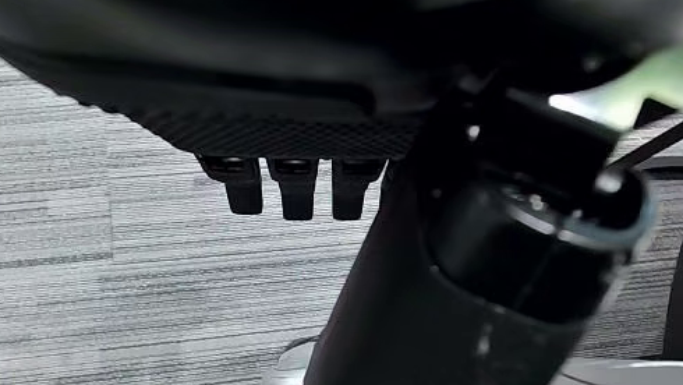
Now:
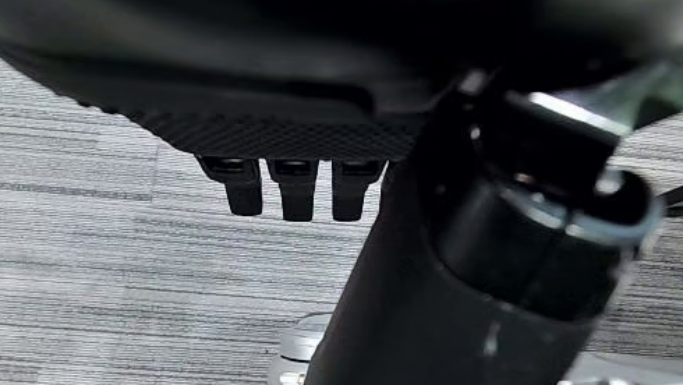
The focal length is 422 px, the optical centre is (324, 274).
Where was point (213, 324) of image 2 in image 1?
[197, 370]
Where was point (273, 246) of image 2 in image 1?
[245, 281]
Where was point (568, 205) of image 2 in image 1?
moved
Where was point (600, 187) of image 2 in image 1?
on the gripper
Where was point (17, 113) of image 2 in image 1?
out of view
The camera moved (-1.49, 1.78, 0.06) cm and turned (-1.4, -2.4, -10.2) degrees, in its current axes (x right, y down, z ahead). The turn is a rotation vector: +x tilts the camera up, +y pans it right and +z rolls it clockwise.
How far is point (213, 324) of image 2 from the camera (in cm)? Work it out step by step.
In image 1: (197, 370)
Lens distortion: small
Corrected for the turn = (197, 370) rotated by (1.4, 2.4, 10.2) degrees = (203, 336)
Parallax in y = 336 − 324 = 12 px
Pixels from centre = 336 − 274 = 62 px
Depth = (focal length × move down − pixels from centre × move ahead) / parallax = (422 × 1.78 − 62 × 0.06) / 12 = (751.16 − 3.72) / 12 = 747.44 / 12 = 62.3 cm
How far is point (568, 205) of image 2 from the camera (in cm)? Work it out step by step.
In image 1: it moved, so can't triangulate
Depth by eye ≈ 8.7 cm
